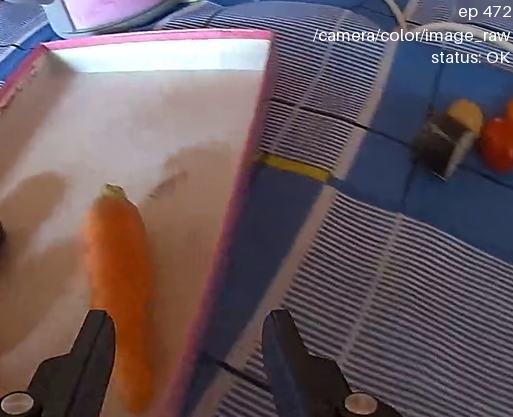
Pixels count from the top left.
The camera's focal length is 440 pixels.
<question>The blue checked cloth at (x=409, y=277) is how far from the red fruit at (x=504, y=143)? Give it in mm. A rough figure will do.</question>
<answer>about 101 millimeters</answer>
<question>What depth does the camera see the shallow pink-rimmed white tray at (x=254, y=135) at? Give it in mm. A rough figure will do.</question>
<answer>about 215 millimeters</answer>
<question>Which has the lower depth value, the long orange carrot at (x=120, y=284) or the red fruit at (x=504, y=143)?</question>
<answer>the long orange carrot</answer>
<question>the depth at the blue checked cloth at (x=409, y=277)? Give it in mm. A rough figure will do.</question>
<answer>about 191 millimeters</answer>
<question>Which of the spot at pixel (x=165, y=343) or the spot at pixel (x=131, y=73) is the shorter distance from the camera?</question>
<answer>the spot at pixel (x=165, y=343)</answer>
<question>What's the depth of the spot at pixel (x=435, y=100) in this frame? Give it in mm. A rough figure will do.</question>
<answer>about 257 millimeters</answer>
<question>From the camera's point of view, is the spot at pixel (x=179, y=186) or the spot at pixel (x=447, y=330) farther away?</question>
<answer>the spot at pixel (x=179, y=186)</answer>
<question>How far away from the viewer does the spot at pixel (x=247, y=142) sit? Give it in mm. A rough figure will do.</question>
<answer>about 200 millimeters</answer>
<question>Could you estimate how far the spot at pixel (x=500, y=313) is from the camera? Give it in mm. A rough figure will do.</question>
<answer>about 177 millimeters</answer>
